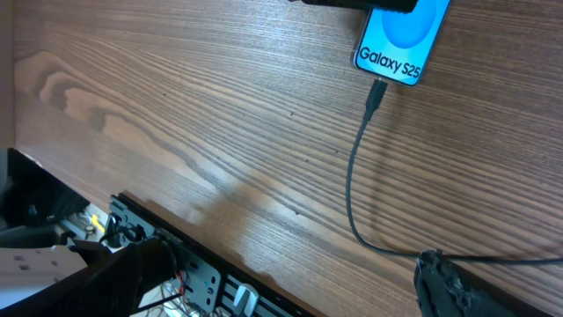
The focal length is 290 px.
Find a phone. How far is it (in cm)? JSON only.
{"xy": [398, 40], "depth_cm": 22.3}
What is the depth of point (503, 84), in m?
0.220
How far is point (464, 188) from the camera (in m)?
0.241
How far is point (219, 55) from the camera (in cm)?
34.5
